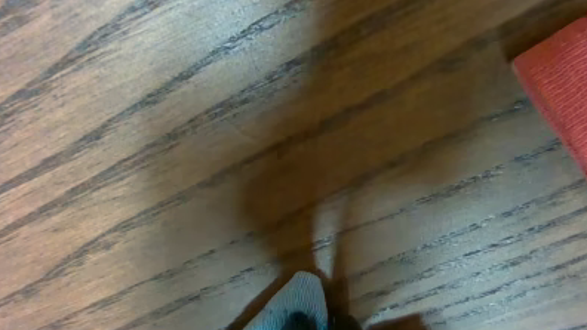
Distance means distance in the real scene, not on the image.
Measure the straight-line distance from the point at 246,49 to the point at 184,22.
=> approximately 1.0 centimetres
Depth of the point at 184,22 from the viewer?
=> approximately 7.5 centimetres
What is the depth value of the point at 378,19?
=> approximately 7.2 centimetres
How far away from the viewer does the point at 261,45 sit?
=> approximately 7.5 centimetres
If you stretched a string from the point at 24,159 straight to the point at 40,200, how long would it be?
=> approximately 0.8 centimetres
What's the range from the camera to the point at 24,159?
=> approximately 8.7 centimetres
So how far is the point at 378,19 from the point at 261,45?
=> approximately 1.8 centimetres
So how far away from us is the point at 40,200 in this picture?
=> approximately 9.1 centimetres
